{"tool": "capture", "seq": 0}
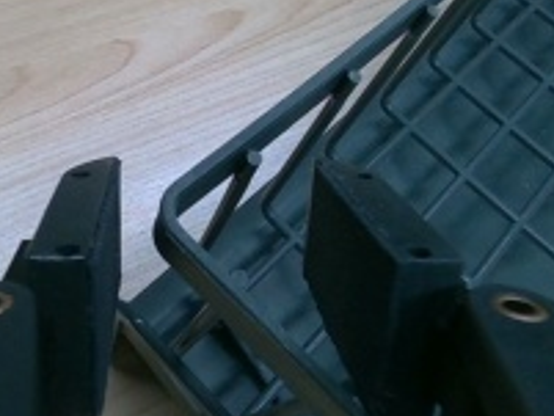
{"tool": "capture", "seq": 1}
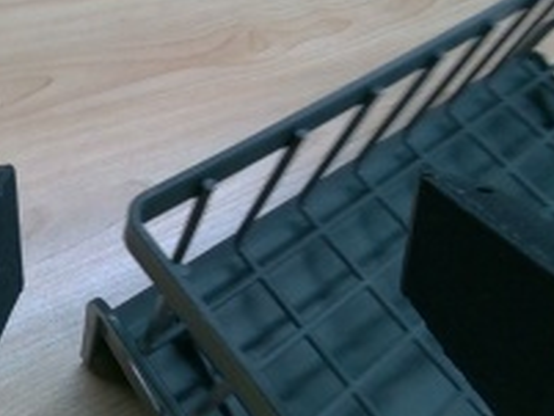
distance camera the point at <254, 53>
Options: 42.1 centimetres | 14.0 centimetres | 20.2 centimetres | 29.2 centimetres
29.2 centimetres
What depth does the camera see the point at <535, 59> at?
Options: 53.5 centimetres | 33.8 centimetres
33.8 centimetres
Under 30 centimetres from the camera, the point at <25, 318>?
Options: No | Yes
Yes
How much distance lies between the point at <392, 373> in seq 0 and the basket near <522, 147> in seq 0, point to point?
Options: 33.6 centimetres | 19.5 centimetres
19.5 centimetres
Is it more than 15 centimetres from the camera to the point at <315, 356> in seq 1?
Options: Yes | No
Yes
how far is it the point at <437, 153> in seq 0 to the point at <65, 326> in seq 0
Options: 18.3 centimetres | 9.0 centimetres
18.3 centimetres
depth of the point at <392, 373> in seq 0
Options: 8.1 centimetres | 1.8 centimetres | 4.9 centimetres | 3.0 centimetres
8.1 centimetres
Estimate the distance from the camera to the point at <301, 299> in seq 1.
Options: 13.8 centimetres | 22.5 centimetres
22.5 centimetres
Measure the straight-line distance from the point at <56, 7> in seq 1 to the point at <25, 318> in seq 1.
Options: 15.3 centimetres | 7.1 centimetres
15.3 centimetres
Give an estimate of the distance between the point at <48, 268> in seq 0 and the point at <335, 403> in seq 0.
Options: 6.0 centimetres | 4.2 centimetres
4.2 centimetres
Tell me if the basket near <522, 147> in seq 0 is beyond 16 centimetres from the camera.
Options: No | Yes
Yes
